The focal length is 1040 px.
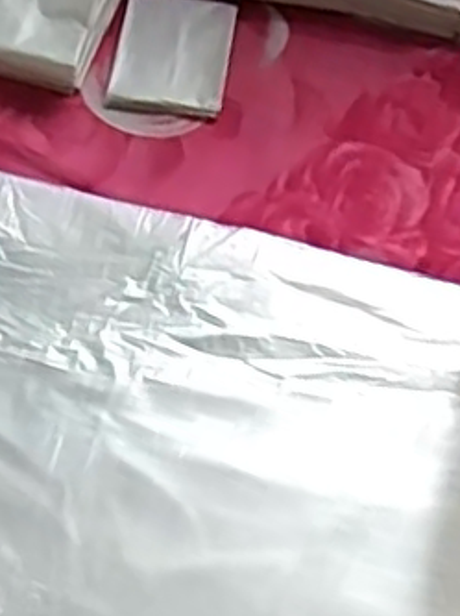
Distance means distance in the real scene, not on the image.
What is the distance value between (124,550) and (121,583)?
0.014m

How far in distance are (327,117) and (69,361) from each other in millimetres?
206

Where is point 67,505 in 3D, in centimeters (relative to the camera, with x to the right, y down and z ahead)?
(-7.0, 8.5, 44.2)

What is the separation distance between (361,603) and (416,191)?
0.761 ft

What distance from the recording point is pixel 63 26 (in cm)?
57.6

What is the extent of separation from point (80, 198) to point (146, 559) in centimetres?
19.5

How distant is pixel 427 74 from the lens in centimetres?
59.9

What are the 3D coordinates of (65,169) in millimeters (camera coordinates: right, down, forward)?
(-87, -72, 551)

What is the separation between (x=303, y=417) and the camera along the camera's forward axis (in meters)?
0.472

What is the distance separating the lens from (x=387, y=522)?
0.433m

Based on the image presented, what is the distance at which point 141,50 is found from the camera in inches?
23.36

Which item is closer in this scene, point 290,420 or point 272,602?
point 272,602

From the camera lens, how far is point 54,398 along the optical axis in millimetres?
470

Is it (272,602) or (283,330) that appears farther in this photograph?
(283,330)

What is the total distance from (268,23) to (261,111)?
6.7cm

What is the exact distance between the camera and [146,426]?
1.520 feet

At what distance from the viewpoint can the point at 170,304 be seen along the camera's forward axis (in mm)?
503

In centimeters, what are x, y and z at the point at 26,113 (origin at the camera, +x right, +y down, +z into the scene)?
(-11.0, -10.4, 56.6)

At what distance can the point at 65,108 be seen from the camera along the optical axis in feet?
1.867

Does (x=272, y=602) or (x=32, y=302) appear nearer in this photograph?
(x=272, y=602)
